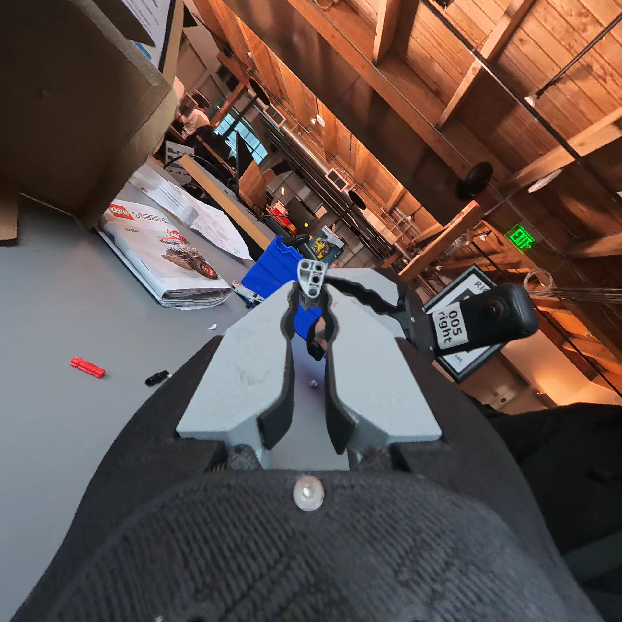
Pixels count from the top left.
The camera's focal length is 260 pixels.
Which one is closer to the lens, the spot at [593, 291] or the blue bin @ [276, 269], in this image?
the blue bin @ [276, 269]
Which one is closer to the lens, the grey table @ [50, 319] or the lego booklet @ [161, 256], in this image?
the grey table
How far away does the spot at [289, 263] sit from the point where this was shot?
0.449 metres
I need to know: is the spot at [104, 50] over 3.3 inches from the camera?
yes
